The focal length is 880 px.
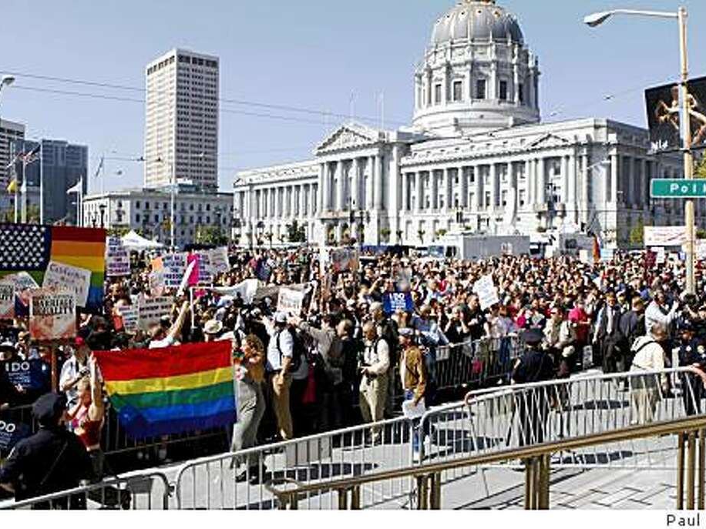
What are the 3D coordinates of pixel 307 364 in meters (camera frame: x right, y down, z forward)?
(-0.52, 1.15, 10.13)

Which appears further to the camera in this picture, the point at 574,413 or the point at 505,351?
the point at 505,351

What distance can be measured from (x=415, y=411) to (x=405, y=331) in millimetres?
2247

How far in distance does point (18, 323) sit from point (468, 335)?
21.8 ft

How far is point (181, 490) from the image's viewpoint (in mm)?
6293

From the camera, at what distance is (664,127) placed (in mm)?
14299

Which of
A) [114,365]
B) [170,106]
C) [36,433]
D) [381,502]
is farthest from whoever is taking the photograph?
[170,106]

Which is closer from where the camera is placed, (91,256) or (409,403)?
(409,403)

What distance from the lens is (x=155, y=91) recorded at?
34192 millimetres

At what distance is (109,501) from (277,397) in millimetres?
3836

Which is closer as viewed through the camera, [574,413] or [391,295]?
[574,413]

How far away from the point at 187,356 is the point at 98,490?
3.05 meters

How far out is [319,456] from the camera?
698 centimetres

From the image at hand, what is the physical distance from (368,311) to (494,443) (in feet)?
16.5

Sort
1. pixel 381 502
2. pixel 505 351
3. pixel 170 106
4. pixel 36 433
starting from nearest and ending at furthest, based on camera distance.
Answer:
1. pixel 36 433
2. pixel 381 502
3. pixel 505 351
4. pixel 170 106

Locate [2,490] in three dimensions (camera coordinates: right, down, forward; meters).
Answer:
(-3.20, 2.07, 8.05)

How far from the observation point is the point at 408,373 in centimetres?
953

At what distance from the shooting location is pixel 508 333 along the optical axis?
14.3 meters

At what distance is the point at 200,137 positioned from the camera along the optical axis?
5497cm

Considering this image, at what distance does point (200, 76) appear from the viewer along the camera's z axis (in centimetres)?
3323

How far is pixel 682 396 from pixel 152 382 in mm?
5607

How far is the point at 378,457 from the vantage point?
26.6 feet

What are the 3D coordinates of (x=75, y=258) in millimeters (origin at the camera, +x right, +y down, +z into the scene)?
(-3357, -74, 10684)
